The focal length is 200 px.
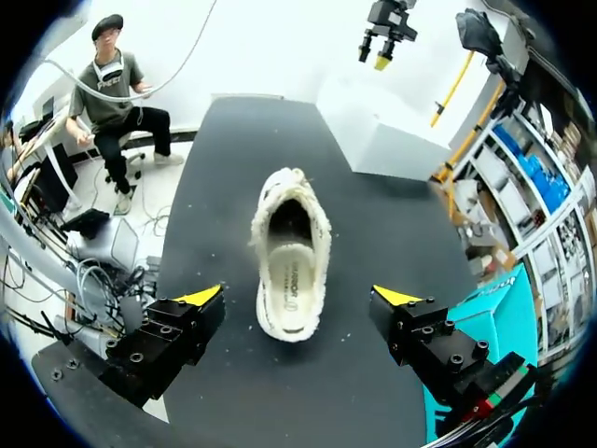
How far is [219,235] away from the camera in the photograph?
0.941 ft

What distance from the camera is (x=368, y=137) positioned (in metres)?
0.377

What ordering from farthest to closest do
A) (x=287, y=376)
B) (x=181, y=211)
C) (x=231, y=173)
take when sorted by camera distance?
(x=231, y=173) > (x=181, y=211) > (x=287, y=376)

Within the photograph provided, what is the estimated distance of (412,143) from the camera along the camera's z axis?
38.7 centimetres

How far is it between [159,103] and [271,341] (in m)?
1.806

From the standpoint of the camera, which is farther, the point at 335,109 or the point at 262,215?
the point at 335,109

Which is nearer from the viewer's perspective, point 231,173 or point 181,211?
point 181,211

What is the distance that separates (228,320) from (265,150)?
13.88 inches

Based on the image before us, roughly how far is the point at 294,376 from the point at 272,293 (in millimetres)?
118

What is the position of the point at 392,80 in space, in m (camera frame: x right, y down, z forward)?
(0.781, -1.187, 1.220)

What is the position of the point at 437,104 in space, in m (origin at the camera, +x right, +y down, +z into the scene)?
(0.987, -0.843, 0.975)

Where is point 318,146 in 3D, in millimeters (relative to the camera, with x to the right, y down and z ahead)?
(48, -192, 480)

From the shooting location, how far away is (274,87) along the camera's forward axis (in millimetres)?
1250

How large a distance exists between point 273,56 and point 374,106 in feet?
3.782

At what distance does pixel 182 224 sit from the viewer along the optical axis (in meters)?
0.281

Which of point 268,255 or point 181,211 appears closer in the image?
point 268,255

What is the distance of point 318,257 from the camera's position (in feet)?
0.730

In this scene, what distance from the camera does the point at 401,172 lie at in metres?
0.476

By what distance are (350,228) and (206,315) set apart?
30.4 centimetres

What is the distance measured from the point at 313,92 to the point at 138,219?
5.207 feet

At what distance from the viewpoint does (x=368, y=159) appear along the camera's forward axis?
42.3cm

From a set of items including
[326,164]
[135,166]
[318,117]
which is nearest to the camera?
[326,164]

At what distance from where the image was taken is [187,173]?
0.343 m
